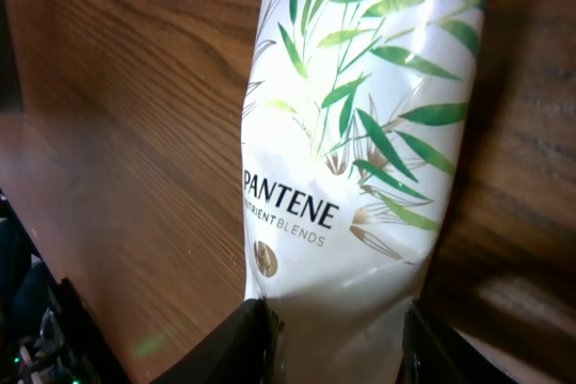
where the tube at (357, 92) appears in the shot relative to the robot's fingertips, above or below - Above.
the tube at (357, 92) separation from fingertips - 6.0 cm.
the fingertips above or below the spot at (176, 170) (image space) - Below.
